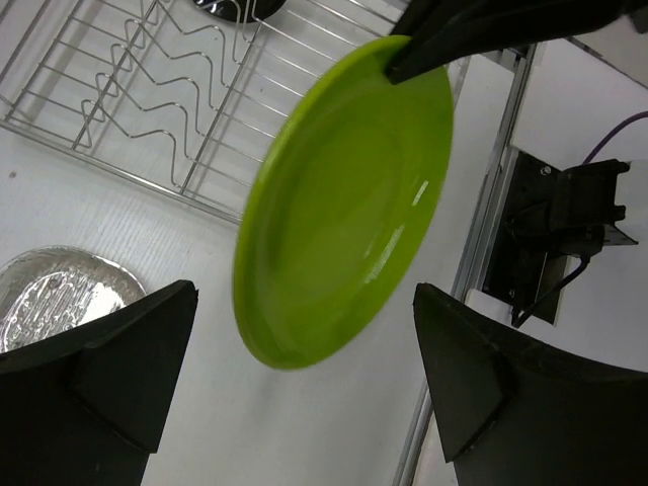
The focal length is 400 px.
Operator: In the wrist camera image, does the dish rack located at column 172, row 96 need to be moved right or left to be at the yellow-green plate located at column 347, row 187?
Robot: right
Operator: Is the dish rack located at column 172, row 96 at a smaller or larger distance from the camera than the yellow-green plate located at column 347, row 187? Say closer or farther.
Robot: farther
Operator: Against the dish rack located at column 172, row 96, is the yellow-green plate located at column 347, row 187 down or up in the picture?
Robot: down
